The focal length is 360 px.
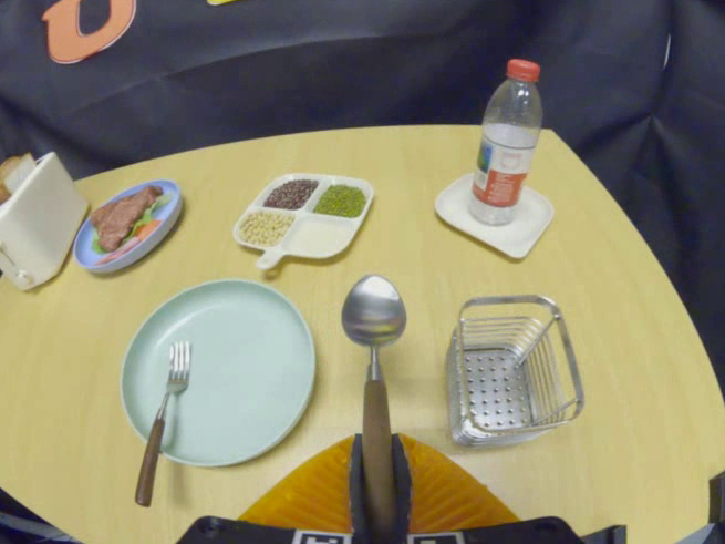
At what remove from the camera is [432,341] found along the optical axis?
0.320 meters

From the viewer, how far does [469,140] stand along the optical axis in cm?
59.1

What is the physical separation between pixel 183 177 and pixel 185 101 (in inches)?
9.93

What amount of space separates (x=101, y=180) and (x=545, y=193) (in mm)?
920

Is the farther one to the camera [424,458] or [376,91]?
[376,91]

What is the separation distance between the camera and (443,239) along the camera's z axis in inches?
16.25

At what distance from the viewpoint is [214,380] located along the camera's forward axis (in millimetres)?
308

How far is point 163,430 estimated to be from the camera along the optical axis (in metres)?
0.244

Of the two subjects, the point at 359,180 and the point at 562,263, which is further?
the point at 359,180

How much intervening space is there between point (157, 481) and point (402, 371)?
273mm

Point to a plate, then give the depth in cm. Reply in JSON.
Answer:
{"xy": [237, 376], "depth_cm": 30.9}

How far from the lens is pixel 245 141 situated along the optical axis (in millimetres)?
674

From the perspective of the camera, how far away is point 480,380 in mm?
279

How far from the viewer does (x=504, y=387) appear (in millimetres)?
270

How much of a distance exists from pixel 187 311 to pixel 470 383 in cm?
30.3

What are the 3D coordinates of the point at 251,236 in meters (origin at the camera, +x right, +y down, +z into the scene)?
(-0.140, -0.051, 0.433)

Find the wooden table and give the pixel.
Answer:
(38, 365)

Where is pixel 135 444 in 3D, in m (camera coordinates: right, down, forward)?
(-0.235, 0.194, 0.261)

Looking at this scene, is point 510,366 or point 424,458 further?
point 510,366
